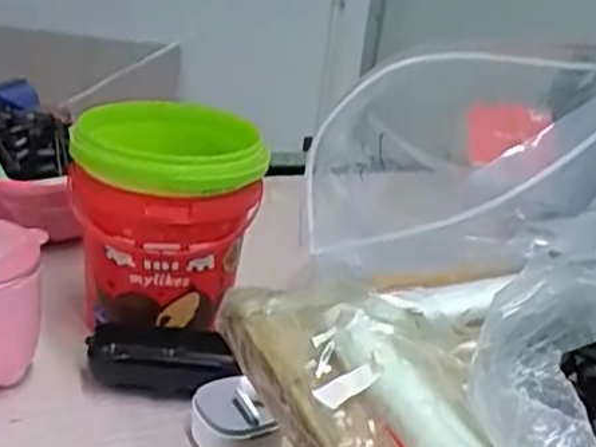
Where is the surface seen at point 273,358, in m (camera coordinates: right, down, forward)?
(-0.010, 0.057, 0.331)

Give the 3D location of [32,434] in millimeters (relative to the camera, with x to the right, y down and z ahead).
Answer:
(-161, 128, 476)

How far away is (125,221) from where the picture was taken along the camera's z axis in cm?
51.9

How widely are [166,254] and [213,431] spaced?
121 millimetres

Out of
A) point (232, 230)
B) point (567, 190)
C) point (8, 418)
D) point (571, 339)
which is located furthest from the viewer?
point (232, 230)

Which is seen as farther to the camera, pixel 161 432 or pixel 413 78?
pixel 413 78

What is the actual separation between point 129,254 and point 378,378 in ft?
0.896

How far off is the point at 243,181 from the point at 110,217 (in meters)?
0.093

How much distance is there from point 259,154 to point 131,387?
0.180m

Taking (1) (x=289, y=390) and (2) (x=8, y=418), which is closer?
(1) (x=289, y=390)

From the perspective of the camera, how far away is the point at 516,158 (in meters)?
0.442

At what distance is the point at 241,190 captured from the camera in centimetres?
52.7

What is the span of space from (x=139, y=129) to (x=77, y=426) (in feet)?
0.729

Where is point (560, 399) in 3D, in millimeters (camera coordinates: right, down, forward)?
(93, 62, 277)

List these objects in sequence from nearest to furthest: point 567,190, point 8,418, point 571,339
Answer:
point 571,339
point 567,190
point 8,418

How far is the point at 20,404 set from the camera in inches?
19.79

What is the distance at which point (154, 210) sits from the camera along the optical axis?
20.03 inches

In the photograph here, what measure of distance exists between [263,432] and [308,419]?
18.0cm

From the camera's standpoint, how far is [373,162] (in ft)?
2.003

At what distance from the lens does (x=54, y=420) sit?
1.614ft

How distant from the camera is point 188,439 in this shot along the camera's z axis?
0.491 m

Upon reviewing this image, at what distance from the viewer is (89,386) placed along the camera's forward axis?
523 millimetres
